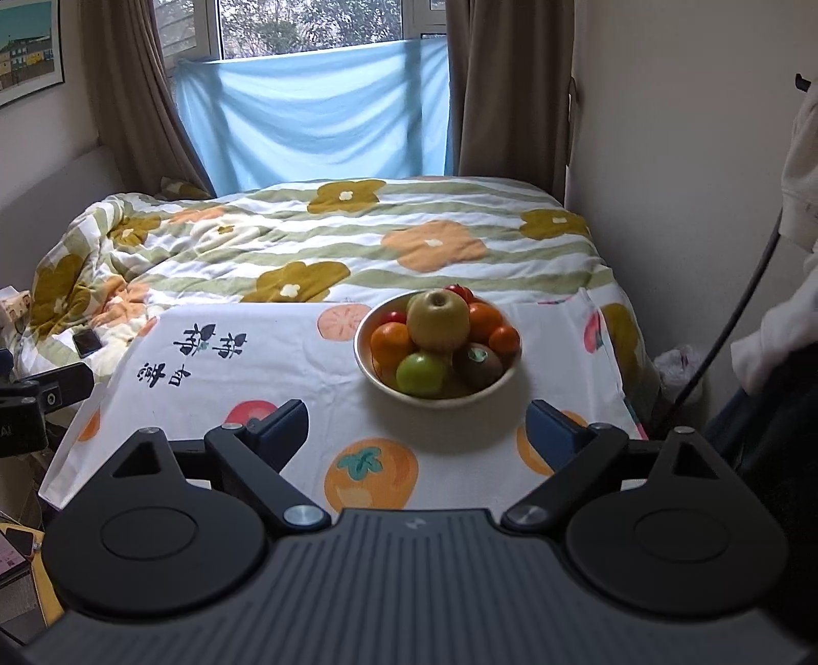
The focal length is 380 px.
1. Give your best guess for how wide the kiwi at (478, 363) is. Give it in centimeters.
Maybe 4.7cm.
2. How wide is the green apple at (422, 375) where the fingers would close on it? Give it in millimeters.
Close to 53mm.
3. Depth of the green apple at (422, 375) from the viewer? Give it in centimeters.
Approximately 39.3cm.
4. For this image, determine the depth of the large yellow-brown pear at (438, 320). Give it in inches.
15.9in or so.
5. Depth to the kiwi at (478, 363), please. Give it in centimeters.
41.3cm, roughly.
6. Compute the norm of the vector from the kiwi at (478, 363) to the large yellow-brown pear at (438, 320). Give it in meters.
Close to 0.066m.
